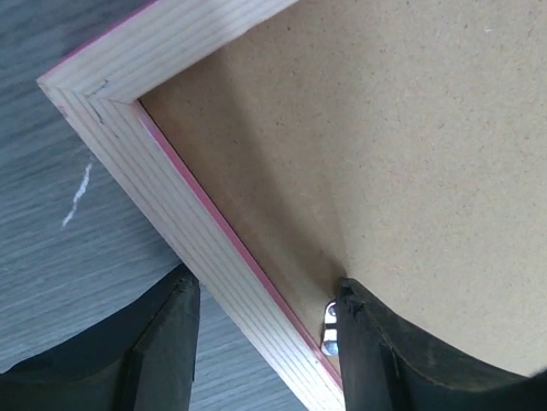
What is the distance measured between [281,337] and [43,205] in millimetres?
84

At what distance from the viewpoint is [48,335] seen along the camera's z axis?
0.16 m

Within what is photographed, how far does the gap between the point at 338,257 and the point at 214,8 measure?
3.33 inches

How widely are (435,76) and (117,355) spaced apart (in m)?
0.11

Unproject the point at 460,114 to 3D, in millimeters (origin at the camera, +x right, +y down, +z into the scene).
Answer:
(54, -26, 138)

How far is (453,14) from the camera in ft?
0.41

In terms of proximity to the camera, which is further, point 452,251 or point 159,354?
point 452,251

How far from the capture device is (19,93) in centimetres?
12.2

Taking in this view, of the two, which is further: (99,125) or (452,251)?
(452,251)

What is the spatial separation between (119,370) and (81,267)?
0.274 ft

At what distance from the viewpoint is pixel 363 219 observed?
0.496ft

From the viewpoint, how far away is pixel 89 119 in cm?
11.9

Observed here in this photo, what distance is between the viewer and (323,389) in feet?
0.56

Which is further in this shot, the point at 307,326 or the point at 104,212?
the point at 307,326

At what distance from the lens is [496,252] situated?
0.16m

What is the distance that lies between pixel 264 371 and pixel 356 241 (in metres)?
0.07

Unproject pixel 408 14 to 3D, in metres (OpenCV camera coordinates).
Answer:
(0.035, -0.049, 0.124)

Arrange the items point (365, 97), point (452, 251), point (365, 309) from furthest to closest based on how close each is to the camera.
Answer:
point (452, 251)
point (365, 97)
point (365, 309)

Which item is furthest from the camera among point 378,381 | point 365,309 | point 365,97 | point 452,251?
point 452,251

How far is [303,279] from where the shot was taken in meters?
0.16

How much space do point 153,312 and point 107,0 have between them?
0.07 meters

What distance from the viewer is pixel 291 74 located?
0.13 meters

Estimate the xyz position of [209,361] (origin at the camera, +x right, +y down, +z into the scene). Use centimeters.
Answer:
(-2.4, 5.8, 17.5)
